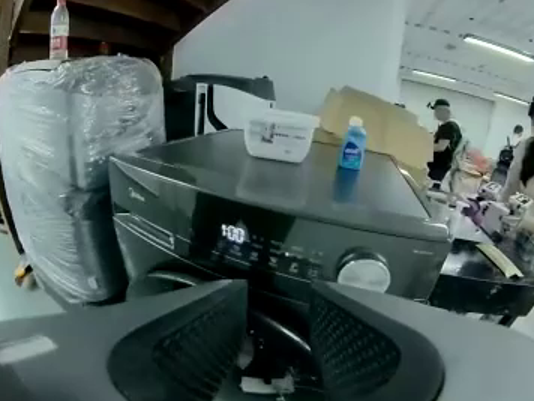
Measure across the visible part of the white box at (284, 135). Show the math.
Actual span ~ 14.7 cm
Edges: (243, 128), (311, 141)
Span in pixels = sqrt((311 - 243)**2 + (141 - 128)**2) = 69 px
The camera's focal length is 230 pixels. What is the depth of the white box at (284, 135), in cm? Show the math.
Distance from the camera = focal length * actual span / span in pixels = 230 * 14.7 / 69 = 49.0 cm
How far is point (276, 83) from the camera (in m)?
1.632
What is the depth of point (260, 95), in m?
1.285
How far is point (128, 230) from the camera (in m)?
0.410
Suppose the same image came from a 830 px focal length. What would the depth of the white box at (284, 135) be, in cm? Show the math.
Distance from the camera = focal length * actual span / span in pixels = 830 * 14.7 / 69 = 176.8 cm
